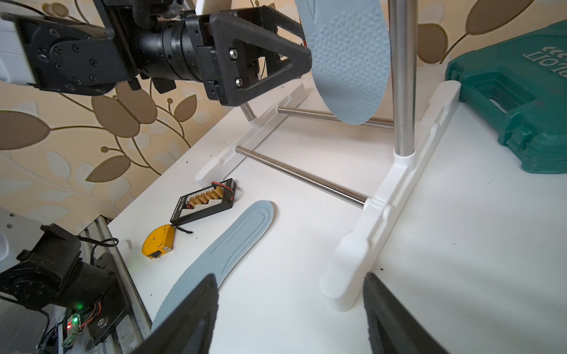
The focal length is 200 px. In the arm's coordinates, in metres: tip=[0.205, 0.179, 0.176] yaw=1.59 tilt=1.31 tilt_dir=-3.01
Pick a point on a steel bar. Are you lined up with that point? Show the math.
Steel bar: pixel (349, 196)
Where the gripper would land if it went straight down: (351, 348)
Gap right in the image: about 0.037 m
Gap up in the image: about 0.171 m
Image right, in the arm's axes = (cos(yaw), sin(yaw)) = (cos(1.59), sin(1.59)) = (-0.019, 1.000)
Image up, in the arm's axes = (-sin(yaw), cos(yaw)) = (-1.000, -0.019)
Move = gap right * image right + gap up * image up = 0.037 * (-0.019, 1.000) + 0.171 * (-1.000, -0.019) = (-0.172, 0.034) m
New position = tip + move = (0.205, 0.179) + (-0.172, 0.034) = (0.033, 0.213) m
Distance to move = sqrt((-0.172)^2 + 0.034^2) = 0.175 m
Lined up (within 0.02 m)? 0.175 >= 0.02, so no
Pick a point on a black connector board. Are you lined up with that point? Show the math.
Black connector board: pixel (192, 209)
Where the gripper would land if it went straight down: (351, 348)
Gap right in the image: about -0.286 m
Gap up in the image: about 0.227 m
Image right, in the arm's axes = (cos(yaw), sin(yaw)) = (cos(1.59), sin(1.59)) = (-0.019, 1.000)
Image up, in the arm's axes = (-sin(yaw), cos(yaw)) = (-1.000, -0.019)
Move = gap right * image right + gap up * image up = -0.286 * (-0.019, 1.000) + 0.227 * (-1.000, -0.019) = (-0.222, -0.290) m
New position = tip + move = (0.205, 0.179) + (-0.222, -0.290) = (-0.017, -0.111) m
Distance to move = sqrt((-0.222)^2 + (-0.290)^2) = 0.365 m
Lined up (within 0.02 m)? 0.365 >= 0.02, so no
